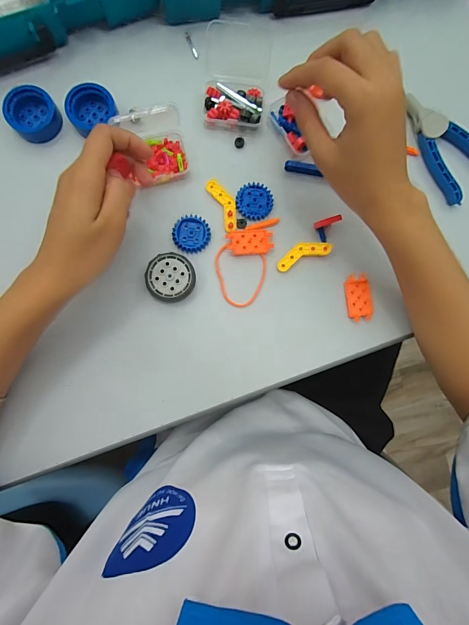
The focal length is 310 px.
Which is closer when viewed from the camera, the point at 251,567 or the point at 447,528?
the point at 251,567

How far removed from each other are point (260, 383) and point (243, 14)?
1.338ft

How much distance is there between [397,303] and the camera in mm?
335

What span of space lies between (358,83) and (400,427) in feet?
3.411

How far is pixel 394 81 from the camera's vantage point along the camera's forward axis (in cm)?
22.1

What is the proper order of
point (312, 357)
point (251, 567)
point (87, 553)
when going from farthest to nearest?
point (312, 357)
point (87, 553)
point (251, 567)

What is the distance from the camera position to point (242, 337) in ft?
1.102

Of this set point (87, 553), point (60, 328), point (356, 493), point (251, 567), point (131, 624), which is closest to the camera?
point (131, 624)

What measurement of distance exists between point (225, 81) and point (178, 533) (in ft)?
1.369

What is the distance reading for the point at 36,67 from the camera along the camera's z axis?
1.109ft

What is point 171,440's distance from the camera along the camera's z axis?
1.246ft

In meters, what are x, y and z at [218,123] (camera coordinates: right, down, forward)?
(-0.017, -0.202, 0.333)

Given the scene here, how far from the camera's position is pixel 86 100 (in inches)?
12.93

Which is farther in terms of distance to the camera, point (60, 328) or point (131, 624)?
point (60, 328)

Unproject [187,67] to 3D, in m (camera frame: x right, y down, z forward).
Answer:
(-0.053, -0.274, 0.349)

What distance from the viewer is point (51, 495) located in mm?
567

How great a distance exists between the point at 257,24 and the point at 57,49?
0.718 feet

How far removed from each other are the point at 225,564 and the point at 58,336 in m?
0.241

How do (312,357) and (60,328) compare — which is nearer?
(60,328)

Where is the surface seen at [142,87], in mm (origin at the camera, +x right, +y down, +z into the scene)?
(-103, -251, 348)

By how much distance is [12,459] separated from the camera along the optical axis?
31.2cm

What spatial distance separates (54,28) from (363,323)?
1.439 ft

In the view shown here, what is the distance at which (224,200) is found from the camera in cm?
33.3
